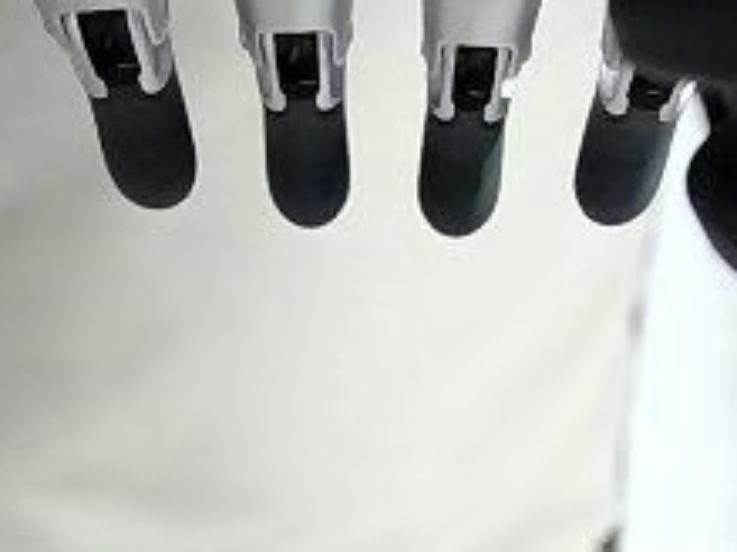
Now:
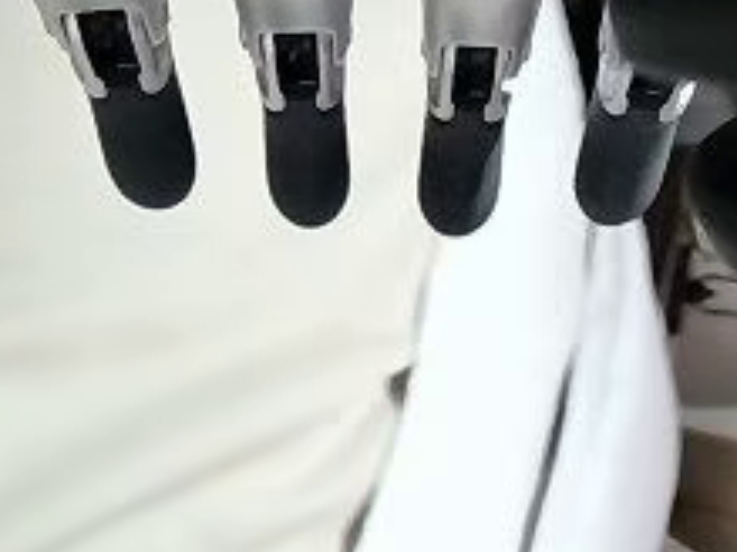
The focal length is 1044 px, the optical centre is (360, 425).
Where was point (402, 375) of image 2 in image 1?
[611, 537]
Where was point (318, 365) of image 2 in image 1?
[539, 543]
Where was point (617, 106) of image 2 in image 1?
on the gripper
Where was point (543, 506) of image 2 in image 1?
out of view
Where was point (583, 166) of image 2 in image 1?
on the gripper
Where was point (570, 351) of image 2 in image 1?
out of view
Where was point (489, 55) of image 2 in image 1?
on the gripper
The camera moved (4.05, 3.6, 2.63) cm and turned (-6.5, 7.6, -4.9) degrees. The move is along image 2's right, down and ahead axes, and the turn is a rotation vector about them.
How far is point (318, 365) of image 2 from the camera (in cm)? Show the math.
Same point in image 1: (539, 543)
Lens distortion: small
Corrected for the turn = (539, 543) rotated by (6.5, -7.6, 4.9) degrees = (393, 432)
Shift in x = 393 - 318 = 75 px
Pixels from centre = 393 - 360 = 33 px
Depth = (focal length · move right - pixels from centre · move ahead) / shift = (1044 · 4.05 - 33 · 2.63) / 75 = (4228.2 - 86.79) / 75 = 4141.41 / 75 = 55.2 cm
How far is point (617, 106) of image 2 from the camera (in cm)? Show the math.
Same point in image 1: it moves with the camera, so can't triangulate
Estimated depth ≈ 14.5 cm
